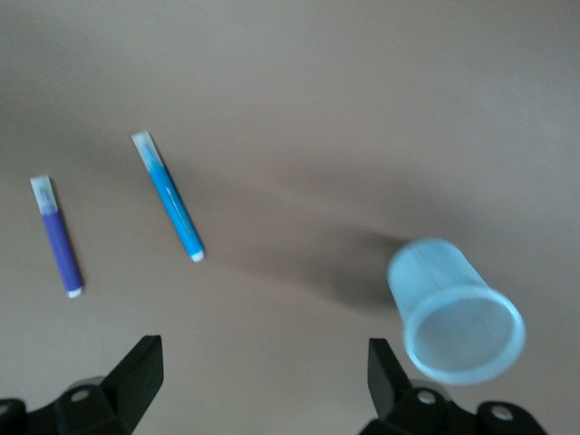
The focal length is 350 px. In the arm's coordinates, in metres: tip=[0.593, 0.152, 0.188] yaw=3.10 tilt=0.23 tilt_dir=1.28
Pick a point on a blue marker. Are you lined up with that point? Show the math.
Blue marker: at (170, 197)
Spot straight below the gripper: (289, 214)
Offset right in the picture ~ -0.115 m
Offset up in the picture ~ 0.020 m
Picture right, in the arm's axes = (cos(yaw), sin(yaw)) = (cos(3.10), sin(3.10)) = (-0.999, 0.042)
Picture up, in the arm's axes = (-sin(yaw), cos(yaw)) = (-0.042, -0.999)
Move = offset right * picture right + offset up * picture up = -0.115 * (-0.999, 0.042) + 0.020 * (-0.042, -0.999) = (0.114, -0.025) m
Goal = tip + move = (0.593, 0.152) + (0.114, -0.025) = (0.707, 0.127) m
Length of the move = sqrt(0.114**2 + (-0.025)**2) = 0.117 m
Lined up (within 0.02 m)? 0.117 >= 0.02, so no
